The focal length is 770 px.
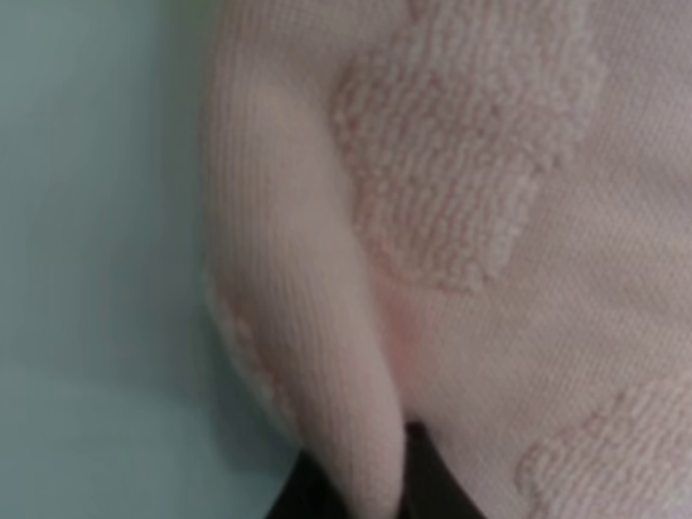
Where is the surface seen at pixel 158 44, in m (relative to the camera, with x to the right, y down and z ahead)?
(-0.024, -0.028, 0.100)

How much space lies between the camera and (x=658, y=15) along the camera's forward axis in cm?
9.6

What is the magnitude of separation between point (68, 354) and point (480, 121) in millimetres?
68

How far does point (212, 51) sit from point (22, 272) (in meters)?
0.04

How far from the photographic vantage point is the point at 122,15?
0.10 metres

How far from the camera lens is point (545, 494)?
0.11 m

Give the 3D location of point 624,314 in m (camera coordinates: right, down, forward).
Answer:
(0.038, 0.008, 0.106)

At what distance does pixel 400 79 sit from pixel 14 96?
5.0cm

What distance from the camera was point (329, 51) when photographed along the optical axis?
0.313 ft

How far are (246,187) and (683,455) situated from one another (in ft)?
0.24

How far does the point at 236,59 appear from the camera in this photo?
0.10 m

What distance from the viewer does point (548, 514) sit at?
110 mm

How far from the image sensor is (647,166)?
0.10m

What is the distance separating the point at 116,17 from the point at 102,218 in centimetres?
2.7

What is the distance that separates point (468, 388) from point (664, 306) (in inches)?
1.15

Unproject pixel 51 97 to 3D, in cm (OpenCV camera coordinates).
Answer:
(-3.9, -2.1, 10.2)

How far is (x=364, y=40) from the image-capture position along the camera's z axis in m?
0.10

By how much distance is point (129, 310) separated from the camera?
0.11 meters
